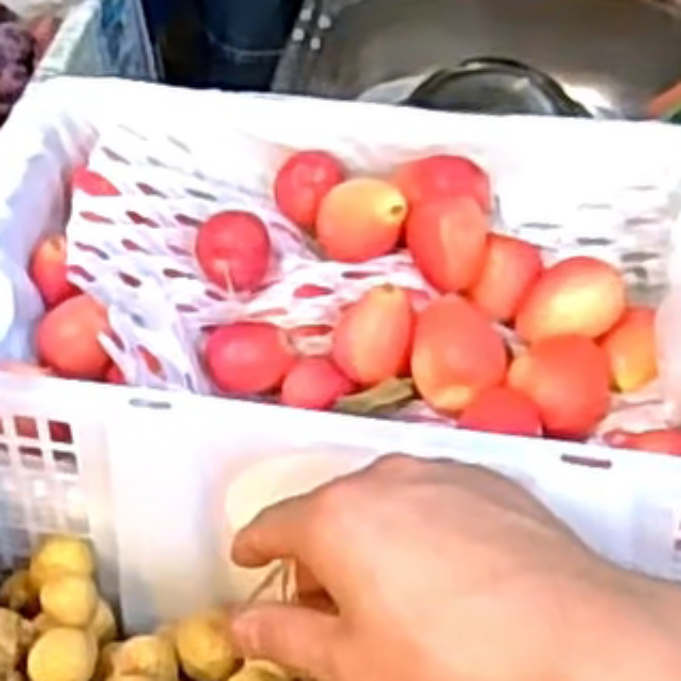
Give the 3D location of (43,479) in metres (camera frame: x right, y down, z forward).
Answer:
(-0.123, 0.058, 0.556)

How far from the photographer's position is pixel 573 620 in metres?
0.397

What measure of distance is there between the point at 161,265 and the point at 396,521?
309 mm

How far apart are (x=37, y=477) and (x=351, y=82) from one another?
79.7 cm

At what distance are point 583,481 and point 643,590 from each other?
88 millimetres

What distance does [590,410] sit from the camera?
0.632 m

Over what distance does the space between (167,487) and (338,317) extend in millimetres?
180

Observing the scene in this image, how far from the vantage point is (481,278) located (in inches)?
27.02

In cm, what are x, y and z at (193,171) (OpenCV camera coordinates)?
(-8.1, -9.3, 73.6)

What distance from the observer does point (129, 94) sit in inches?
29.03

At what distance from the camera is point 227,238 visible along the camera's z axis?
2.267 feet

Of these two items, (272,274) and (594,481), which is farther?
(272,274)

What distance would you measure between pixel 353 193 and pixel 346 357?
3.48 inches

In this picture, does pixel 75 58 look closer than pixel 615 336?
No

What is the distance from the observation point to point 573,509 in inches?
19.46

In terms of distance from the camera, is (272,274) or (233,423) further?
(272,274)

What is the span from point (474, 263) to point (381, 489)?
0.265 metres

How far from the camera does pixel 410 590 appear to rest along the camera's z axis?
0.412m

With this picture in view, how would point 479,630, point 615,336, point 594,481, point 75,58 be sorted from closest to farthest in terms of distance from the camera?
1. point 479,630
2. point 594,481
3. point 615,336
4. point 75,58

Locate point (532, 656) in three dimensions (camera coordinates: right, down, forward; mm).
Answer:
(51, 86, 394)

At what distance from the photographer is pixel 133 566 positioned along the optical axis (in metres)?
0.564

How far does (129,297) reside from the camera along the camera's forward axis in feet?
2.098

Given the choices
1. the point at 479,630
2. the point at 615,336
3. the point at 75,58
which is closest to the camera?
the point at 479,630
